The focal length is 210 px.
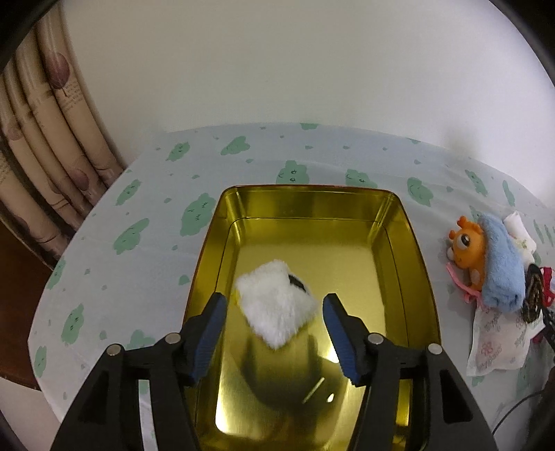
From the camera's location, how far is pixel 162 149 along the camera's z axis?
38.7cm

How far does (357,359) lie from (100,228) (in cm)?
38.3

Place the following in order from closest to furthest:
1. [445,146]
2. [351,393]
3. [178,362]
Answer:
[178,362]
[351,393]
[445,146]

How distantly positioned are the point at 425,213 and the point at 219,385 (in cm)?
30.0

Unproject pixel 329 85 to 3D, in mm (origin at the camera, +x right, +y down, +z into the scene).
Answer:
(96, -264, 293)

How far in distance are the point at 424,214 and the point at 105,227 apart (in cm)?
46.9

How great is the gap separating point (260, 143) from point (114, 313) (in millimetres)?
333

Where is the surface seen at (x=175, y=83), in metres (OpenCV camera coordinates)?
(-0.210, -0.329, 0.331)

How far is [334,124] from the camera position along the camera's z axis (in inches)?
13.87

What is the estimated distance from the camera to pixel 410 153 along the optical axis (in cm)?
29.9

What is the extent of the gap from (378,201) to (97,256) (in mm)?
369

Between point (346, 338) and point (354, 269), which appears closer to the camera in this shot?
point (346, 338)

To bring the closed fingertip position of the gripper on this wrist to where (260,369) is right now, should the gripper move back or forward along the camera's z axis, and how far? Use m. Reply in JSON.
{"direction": "forward", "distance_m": 0.021}

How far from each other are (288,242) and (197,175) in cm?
18.9

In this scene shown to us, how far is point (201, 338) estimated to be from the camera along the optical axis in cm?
7.6

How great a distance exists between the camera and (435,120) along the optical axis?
0.267 m

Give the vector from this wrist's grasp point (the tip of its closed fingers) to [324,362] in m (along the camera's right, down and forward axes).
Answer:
(0.041, 0.067, 0.021)

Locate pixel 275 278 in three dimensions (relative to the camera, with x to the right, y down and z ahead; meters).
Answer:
(0.001, 0.028, 0.147)

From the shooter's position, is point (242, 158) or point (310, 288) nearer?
point (310, 288)

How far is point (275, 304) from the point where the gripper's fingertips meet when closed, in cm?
1.2

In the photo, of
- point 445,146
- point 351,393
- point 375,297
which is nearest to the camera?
point 351,393

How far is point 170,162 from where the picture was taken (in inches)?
13.63

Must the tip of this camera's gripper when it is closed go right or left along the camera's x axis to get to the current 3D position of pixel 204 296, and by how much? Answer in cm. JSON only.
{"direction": "left", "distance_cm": 5.5}

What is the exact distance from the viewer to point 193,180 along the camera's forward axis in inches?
11.86

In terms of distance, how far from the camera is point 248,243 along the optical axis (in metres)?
0.224

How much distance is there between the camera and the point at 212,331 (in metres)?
0.088

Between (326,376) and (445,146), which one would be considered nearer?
(326,376)
